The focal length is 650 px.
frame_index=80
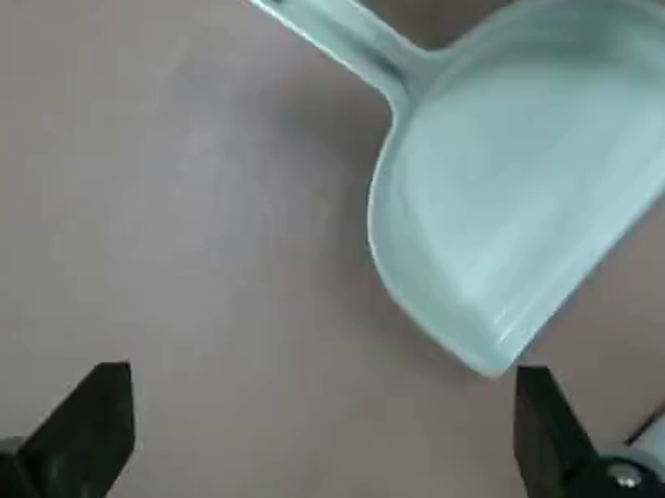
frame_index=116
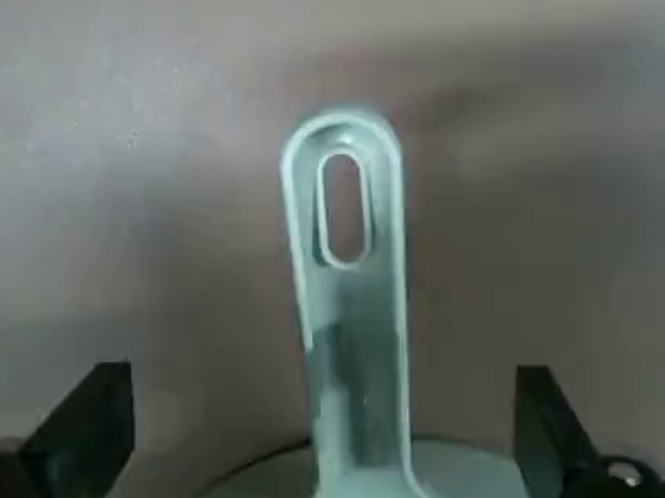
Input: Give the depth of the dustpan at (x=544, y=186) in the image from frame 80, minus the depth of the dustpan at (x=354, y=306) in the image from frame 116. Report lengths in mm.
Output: 211 millimeters
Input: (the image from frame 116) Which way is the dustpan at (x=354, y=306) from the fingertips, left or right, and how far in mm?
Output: Right by 6 millimeters
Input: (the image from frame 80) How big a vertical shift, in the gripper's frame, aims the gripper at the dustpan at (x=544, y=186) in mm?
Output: Up by 5 millimeters
